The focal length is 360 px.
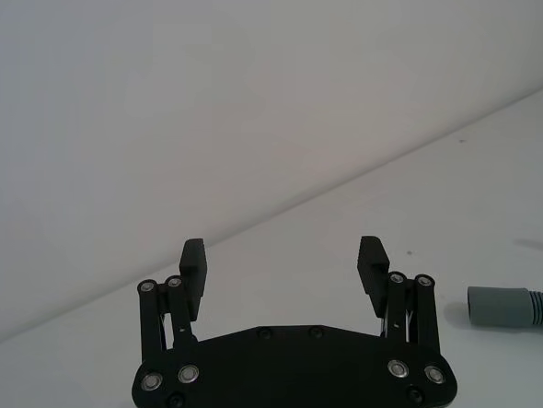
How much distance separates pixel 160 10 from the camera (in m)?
0.315

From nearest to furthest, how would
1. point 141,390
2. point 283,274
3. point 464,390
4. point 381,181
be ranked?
point 141,390
point 464,390
point 283,274
point 381,181

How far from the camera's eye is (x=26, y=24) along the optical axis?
274 mm

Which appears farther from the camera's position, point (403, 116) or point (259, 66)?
point (403, 116)

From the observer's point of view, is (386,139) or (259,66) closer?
(259,66)

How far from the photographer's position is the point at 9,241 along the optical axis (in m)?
0.333

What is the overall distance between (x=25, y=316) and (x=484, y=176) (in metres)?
0.546

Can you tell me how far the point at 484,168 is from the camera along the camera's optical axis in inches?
18.40

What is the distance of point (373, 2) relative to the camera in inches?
17.13

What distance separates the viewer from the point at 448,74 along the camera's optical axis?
0.561m

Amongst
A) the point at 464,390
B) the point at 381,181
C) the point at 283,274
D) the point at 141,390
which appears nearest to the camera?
the point at 141,390

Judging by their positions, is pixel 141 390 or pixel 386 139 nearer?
pixel 141 390

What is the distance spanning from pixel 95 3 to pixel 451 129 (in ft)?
1.753

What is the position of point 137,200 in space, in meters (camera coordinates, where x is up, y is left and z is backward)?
(0.004, 0.139, -0.374)

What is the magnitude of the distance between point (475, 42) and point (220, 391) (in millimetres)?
646

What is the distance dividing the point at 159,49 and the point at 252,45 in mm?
97

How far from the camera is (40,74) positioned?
289mm

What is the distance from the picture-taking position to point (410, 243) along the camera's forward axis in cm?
35.1

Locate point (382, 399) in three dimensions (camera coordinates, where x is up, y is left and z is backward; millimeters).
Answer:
(-50, -28, -91)

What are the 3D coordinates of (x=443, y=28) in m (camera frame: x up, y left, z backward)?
(0.251, -0.245, -0.515)

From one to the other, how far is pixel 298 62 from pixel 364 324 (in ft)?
0.950

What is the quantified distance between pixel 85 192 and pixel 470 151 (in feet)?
1.625

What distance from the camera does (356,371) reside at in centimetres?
9.8
